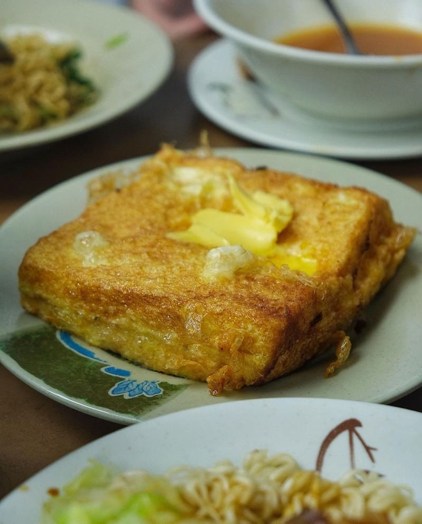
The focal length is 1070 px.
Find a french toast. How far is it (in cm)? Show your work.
Pixel: (212, 274)
Endpoints: (19, 277), (402, 258)
Size in the image = sqrt((402 - 19)**2 + (277 - 258)**2) = 383 px
Physical size ~ 13.8 cm
Distance = focal length * physical size / size in the image = 1070 * 13.8 / 383 = 38.6 cm
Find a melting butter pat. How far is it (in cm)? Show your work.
Pixel: (241, 224)
Endpoints: (168, 235), (292, 212)
Size in the image = sqrt((292 - 168)**2 + (235 - 212)**2) = 126 px
Physical size ~ 4.7 cm
Distance = focal length * physical size / size in the image = 1070 * 4.7 / 126 = 39.9 cm
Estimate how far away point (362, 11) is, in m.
0.599
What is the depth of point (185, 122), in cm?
58.6
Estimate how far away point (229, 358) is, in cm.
35.8
